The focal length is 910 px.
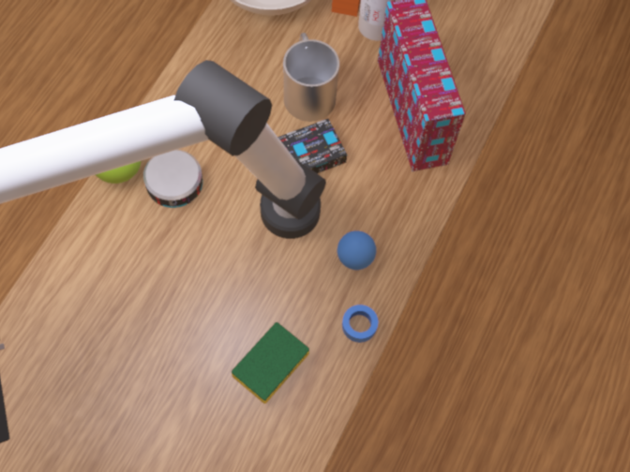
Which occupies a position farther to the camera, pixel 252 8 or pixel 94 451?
pixel 252 8

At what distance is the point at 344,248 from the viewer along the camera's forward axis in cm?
129.3

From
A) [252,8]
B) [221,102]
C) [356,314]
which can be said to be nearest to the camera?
[221,102]

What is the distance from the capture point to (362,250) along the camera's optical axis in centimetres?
128.7

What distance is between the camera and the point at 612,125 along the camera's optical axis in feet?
7.583

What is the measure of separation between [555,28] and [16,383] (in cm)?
175.1

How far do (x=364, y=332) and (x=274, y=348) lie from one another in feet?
0.419

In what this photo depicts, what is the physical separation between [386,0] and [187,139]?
609 mm

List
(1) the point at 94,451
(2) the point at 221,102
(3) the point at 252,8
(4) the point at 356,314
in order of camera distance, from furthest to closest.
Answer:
1. (3) the point at 252,8
2. (4) the point at 356,314
3. (1) the point at 94,451
4. (2) the point at 221,102

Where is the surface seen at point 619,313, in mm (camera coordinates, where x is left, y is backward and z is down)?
(-707, -2103, 180)

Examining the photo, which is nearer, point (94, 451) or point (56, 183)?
point (56, 183)

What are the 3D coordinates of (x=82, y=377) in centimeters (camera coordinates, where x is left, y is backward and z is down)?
(31.8, -125.5, 19.4)

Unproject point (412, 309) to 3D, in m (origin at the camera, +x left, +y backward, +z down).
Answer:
(-0.223, -2.091, 0.169)

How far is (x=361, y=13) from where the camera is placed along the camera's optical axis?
1.467m

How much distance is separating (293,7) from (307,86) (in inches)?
7.11

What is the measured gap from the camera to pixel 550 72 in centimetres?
237.0

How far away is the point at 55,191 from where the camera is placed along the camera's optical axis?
2185mm

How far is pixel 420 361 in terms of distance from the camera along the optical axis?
2042mm

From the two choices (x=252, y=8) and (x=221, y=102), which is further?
(x=252, y=8)

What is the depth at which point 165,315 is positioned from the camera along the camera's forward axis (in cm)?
129.5

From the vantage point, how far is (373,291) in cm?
131.9

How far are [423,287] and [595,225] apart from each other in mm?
460

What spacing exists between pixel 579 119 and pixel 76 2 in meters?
1.343
